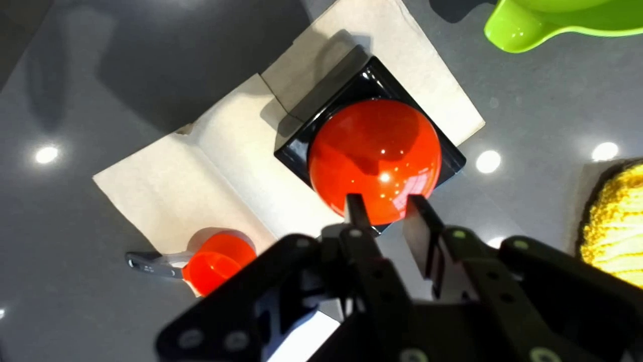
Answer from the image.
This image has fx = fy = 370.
Input: depth of pixel (404, 314)
Answer in cm.
Output: ~8.1 cm
Input: How far away from the viewer does the button at (377, 151) sit in cm?
Output: ~21.7 cm
Input: Which is closer to where the photo was taken from, pixel (595, 28) or pixel (385, 31)?
Output: pixel (595, 28)
Input: Pixel (185, 268) is how far from the camera in cm?
Output: ~35.5 cm
Input: How far away does pixel (568, 190) sit from the point where this was shot in cm?
Output: ~37.0 cm
Input: does pixel (260, 170) sit further than 20 cm away from the lens
(Y/N)
Output: Y
Input: Depth to pixel (398, 71), please. Answer in cm.
Output: ~30.6 cm
Input: Tell me the distance between the button at (377, 151) and pixel (404, 314). Answer in cm.
Output: ~14.5 cm
